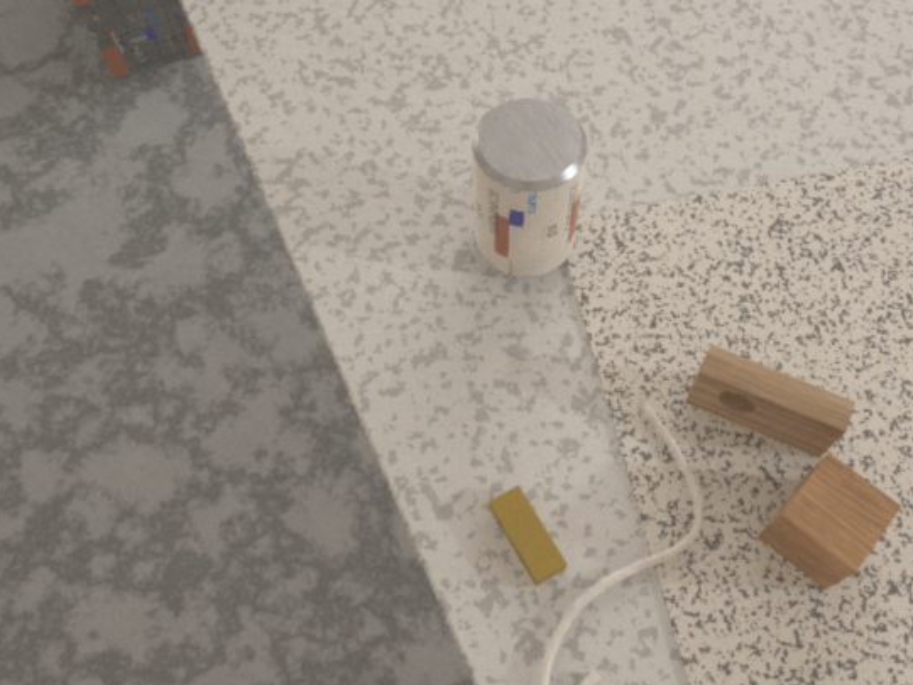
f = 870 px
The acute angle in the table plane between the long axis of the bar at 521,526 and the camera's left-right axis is 61°.
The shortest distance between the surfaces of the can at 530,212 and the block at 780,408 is 13 centimetres.
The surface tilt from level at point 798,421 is 89°.
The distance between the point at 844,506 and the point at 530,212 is 27 centimetres.
